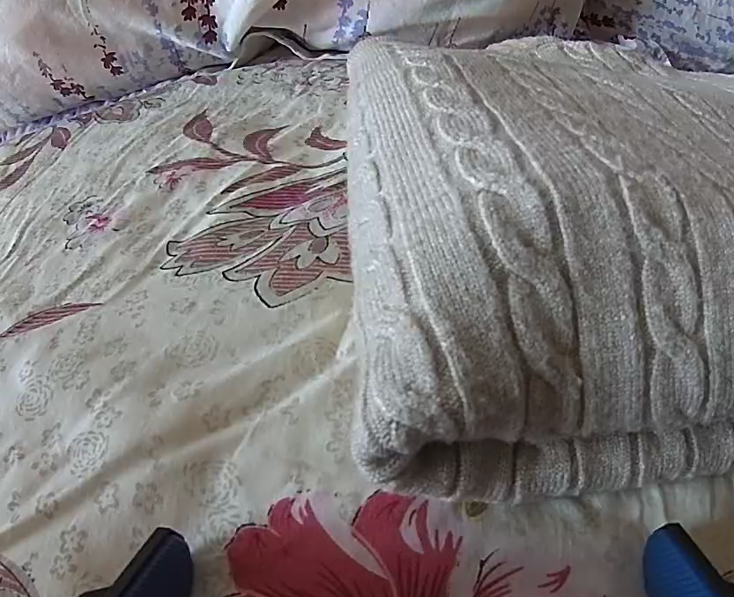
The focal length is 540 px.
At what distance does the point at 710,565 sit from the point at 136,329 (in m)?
0.16

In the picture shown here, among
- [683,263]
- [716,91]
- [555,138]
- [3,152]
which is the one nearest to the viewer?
[683,263]

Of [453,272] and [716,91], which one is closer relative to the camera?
[453,272]

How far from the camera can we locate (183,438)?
12.5 centimetres

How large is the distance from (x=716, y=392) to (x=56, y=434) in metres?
0.16

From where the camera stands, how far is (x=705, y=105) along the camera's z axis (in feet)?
0.50

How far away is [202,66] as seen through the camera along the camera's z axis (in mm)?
304

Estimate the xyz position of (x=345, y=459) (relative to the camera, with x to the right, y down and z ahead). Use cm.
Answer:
(-0.5, 3.6, 11.8)

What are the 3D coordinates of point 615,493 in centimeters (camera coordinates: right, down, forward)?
(5.7, 4.3, 10.9)

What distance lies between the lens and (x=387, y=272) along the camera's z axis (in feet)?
0.34

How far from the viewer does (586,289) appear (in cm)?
9.5

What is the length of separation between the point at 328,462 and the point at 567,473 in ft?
0.17

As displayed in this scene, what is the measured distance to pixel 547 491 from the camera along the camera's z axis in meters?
0.10

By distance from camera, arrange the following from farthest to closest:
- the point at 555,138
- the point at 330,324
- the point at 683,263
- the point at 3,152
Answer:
1. the point at 3,152
2. the point at 330,324
3. the point at 555,138
4. the point at 683,263

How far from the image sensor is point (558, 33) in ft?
0.93

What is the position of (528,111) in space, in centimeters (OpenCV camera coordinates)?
(3.9, -4.8, 12.7)

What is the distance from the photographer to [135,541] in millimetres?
107

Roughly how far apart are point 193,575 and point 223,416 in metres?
0.04

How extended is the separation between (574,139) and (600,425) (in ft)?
0.21

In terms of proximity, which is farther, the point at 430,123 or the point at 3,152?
the point at 3,152

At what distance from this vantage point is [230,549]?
0.11 meters

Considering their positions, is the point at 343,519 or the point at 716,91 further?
the point at 716,91
